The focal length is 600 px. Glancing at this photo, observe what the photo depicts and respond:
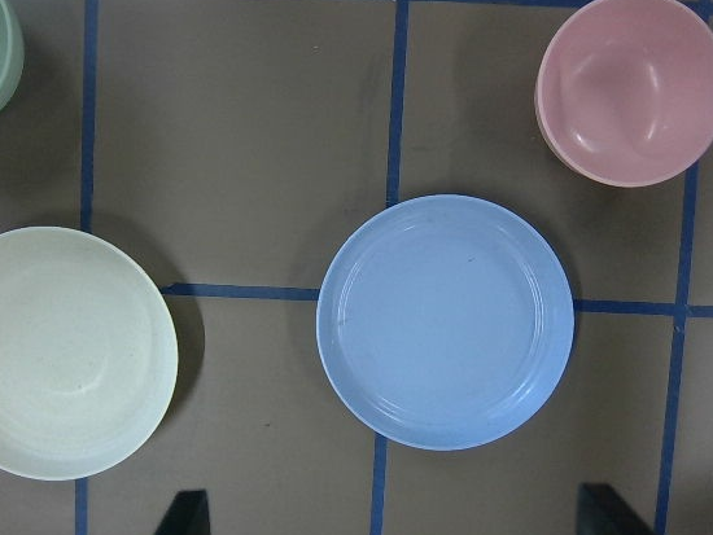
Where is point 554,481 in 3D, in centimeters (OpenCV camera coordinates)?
(16.6, 18.0, 50.1)

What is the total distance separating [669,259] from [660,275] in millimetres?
15

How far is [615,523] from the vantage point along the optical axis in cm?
12.6

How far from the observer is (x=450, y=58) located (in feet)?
1.585

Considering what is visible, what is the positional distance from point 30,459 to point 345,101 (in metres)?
0.385

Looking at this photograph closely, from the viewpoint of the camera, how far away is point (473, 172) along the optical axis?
19.23 inches

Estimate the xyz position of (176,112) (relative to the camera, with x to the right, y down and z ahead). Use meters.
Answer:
(-0.144, -0.125, 0.481)

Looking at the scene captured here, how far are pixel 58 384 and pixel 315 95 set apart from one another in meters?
0.314

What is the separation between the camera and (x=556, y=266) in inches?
18.40

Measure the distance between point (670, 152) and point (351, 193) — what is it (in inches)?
9.62

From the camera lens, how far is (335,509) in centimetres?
49.9

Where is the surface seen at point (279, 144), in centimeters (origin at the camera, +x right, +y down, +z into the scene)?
(-6.2, -9.9, 48.4)

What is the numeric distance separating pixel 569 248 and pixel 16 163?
1.490 ft

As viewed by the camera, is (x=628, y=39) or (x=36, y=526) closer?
(x=628, y=39)

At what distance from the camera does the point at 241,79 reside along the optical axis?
48.1cm

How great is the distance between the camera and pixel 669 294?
49.5 cm

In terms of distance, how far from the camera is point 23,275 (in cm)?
47.7

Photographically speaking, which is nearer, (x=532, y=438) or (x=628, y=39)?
(x=628, y=39)

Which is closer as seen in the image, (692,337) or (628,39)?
(628,39)

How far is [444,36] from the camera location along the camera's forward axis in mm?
482

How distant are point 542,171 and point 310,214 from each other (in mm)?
191
